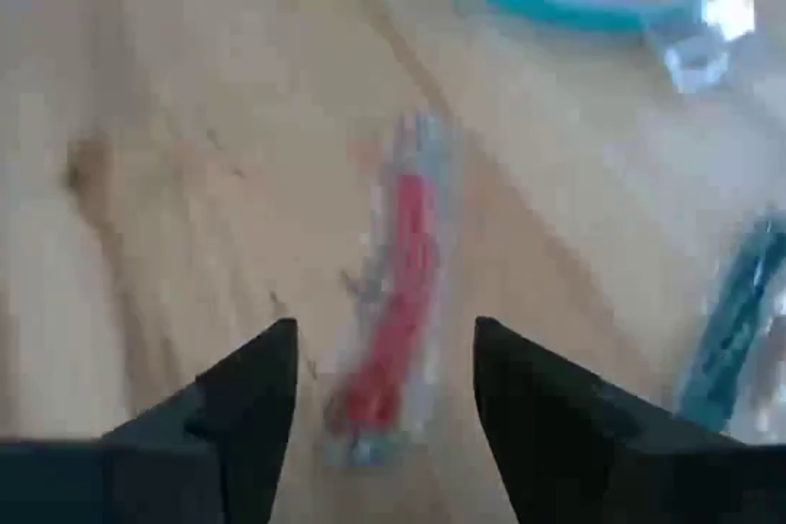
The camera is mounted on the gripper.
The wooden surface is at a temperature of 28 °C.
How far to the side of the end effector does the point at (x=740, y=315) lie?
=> 10.4 centimeters right
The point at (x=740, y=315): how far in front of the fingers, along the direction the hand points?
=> 2.7 centimeters
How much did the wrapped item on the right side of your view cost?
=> I can't tell its price from the photo.
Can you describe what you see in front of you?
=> I'm looking at a wooden surface with a red, elongated item in clear wrapping between my two dark gripper fingers. A dark teal item in shiny wrapping is off to the right, and part of something bright turquoise shows at the top. The picture is quite blurry.
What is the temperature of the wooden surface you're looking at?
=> The wooden surface is at 28 °C.
